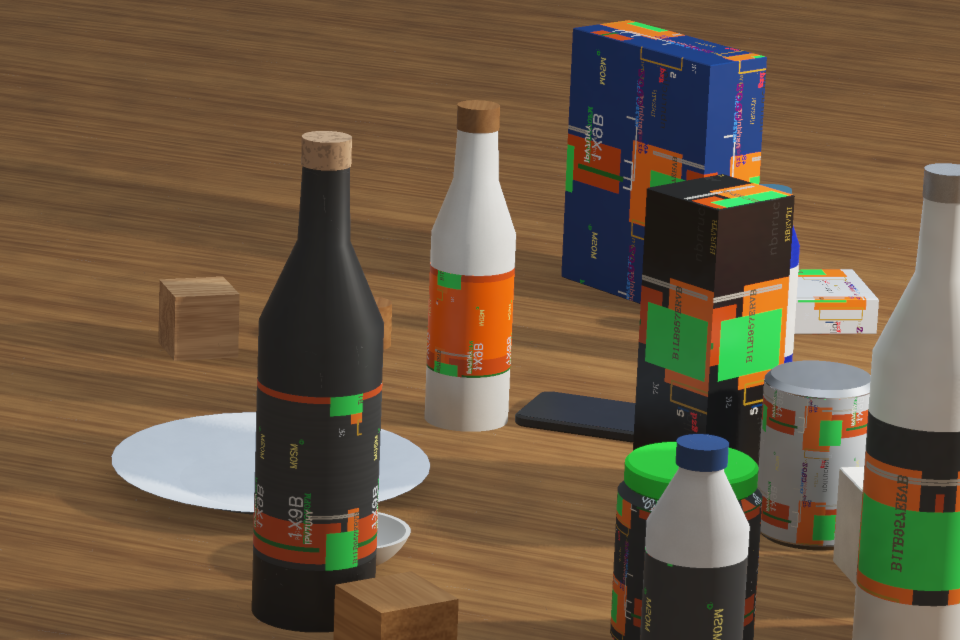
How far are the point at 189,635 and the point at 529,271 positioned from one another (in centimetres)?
88.4

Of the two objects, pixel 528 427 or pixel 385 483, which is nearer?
pixel 385 483

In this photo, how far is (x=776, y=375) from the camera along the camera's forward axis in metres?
2.54

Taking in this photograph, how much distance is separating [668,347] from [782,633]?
0.27 meters

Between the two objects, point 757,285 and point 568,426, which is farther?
point 568,426

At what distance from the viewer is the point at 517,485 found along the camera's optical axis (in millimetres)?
2645

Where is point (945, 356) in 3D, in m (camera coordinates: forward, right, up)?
(2.292, 0.275, -0.022)

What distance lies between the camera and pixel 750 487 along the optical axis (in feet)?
7.60

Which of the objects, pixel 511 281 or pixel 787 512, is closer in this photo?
pixel 787 512

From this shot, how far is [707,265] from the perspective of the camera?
2546 mm

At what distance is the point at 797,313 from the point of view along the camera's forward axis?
3.02 metres

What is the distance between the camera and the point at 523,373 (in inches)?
114.06

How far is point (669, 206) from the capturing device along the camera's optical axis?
256.5cm

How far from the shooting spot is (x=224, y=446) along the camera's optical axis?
2.68 metres

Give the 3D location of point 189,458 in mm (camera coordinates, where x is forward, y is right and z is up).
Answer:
(2655, -199, -95)

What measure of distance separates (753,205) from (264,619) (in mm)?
443

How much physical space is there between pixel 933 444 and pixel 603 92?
841 millimetres
